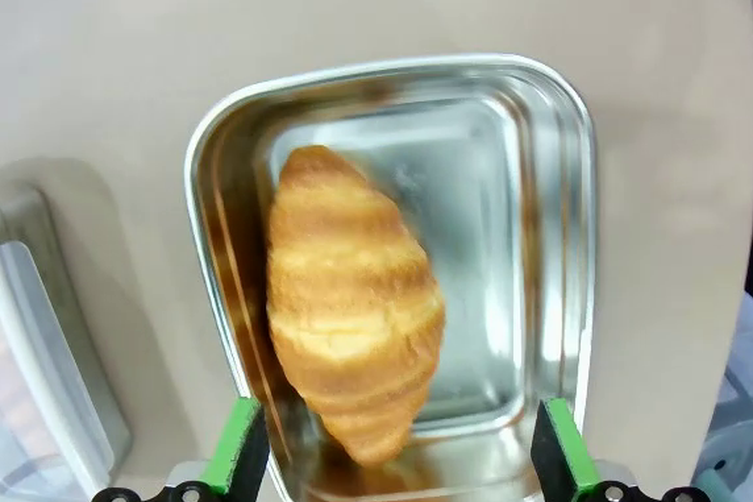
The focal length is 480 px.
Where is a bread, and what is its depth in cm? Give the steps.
Position in the image: (354, 369)
Opposite edges: (267, 306), (444, 306)
Size in the image = 444 - 267 = 177 px
True size ≈ 6.7 cm
Distance = focal length · true size / size in the image = 480 · 6.7 / 177 = 18.2 cm
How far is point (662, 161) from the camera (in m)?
0.191
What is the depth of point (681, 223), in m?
0.201
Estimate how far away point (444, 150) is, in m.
0.188
